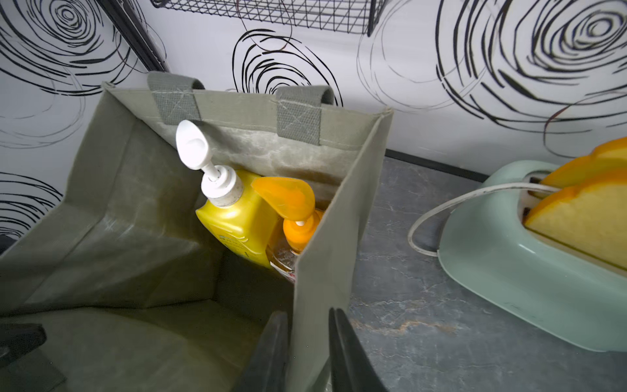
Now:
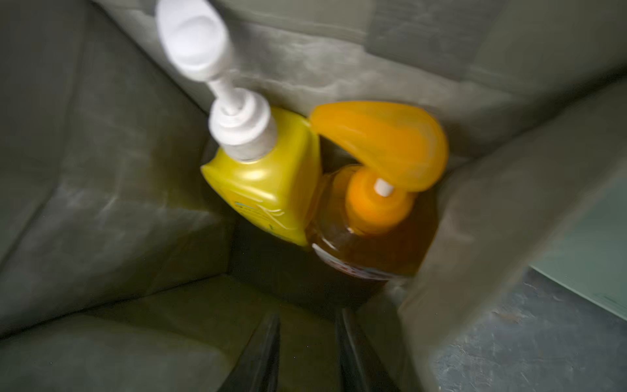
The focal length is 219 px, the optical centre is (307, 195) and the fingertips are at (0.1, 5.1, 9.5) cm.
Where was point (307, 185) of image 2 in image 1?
[268, 223]
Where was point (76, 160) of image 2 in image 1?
[115, 203]
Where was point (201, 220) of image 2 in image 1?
[191, 248]
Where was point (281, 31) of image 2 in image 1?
[237, 129]
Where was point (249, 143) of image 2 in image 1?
[224, 196]
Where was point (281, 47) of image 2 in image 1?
[239, 136]
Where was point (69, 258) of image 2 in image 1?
[97, 261]
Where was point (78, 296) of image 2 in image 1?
[96, 290]
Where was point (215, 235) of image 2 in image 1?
[202, 263]
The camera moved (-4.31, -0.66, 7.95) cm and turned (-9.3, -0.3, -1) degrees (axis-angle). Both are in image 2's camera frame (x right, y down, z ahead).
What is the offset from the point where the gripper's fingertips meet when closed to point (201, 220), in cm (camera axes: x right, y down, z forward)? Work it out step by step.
Same point in image 1: (191, 248)
Lens distortion: small, but non-square pixels can throw off triangulation
Depth ≈ 21.5 cm
Right of the camera ≈ -10.3 cm
Down from the camera ≈ 2.3 cm
Offset = (right, down, depth) - fingertips = (-10.3, 2.3, 21.5) - (0.1, 5.1, 9.5) = (-10.4, -2.8, 12.0) cm
Would closing now pinch that exact spot? no
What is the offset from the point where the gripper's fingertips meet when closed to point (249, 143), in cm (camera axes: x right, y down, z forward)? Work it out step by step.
Same point in image 1: (224, 196)
Lens distortion: small
With the camera's turn undone = (224, 196) rotated by (9.3, 0.3, 1) degrees = (225, 159)
Parallax in x = 225 - 249 = -24 px
Pixels from centre = 225 - 307 = -82 px
Depth = (focal length × move right - pixels from centre × move ahead) / parallax = (219 × (-4.31) - (-82) × 7.95) / (-24) = (-943.89 - (-651.9)) / (-24) = -291.99 / (-24) = 12.2 cm
Right of the camera ≈ -3.2 cm
Down from the camera ≈ -2.7 cm
Offset = (right, down, depth) - fingertips = (-3.2, -2.7, 12.2) - (0.1, 5.1, 9.5) = (-3.3, -7.8, 2.7) cm
Would closing now pinch that exact spot? no
